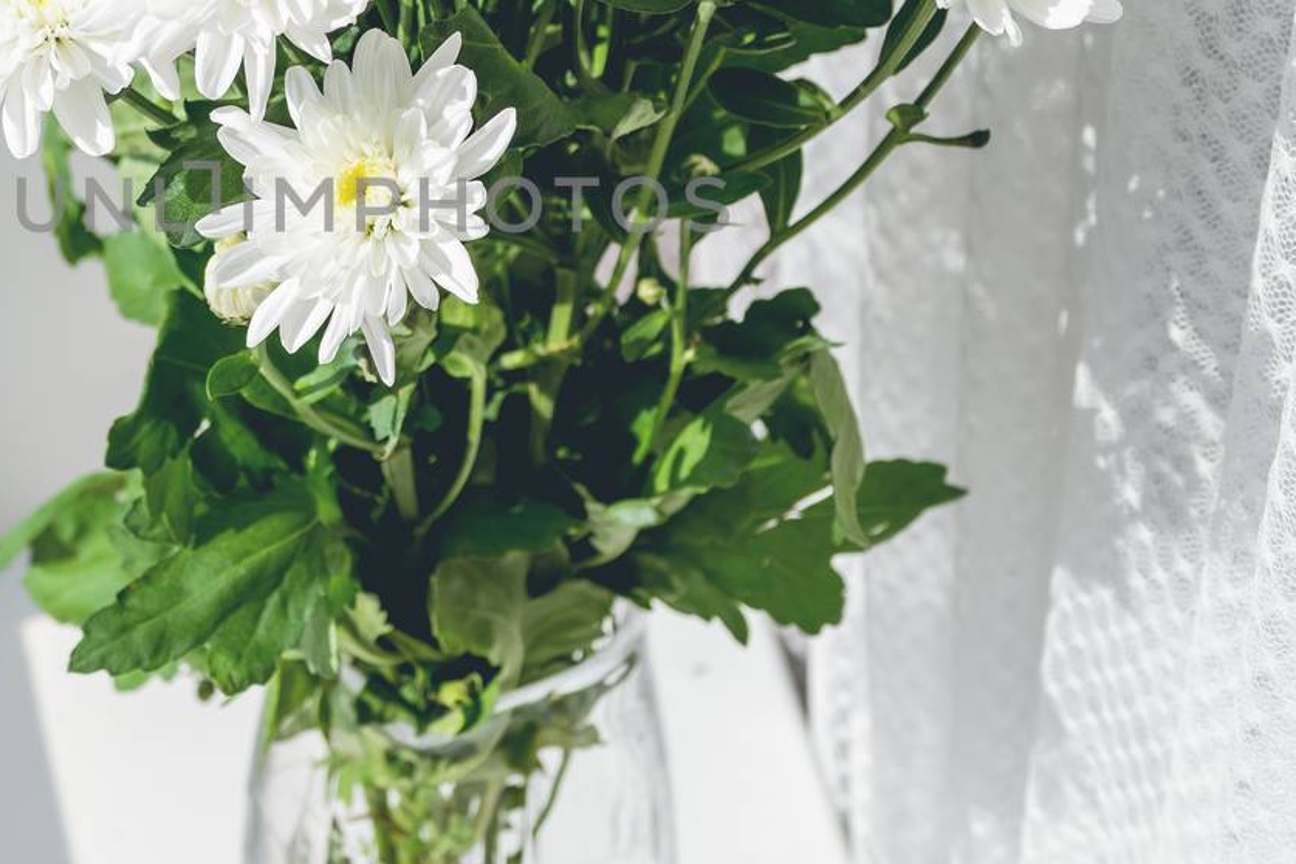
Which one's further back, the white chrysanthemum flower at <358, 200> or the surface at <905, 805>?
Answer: surface at <905, 805>
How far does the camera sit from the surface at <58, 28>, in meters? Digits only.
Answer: 0.829
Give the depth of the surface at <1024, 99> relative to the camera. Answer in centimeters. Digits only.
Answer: 103.3
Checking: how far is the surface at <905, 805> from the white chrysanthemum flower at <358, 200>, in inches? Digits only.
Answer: 19.0
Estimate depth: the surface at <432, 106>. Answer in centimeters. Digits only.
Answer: 81.8
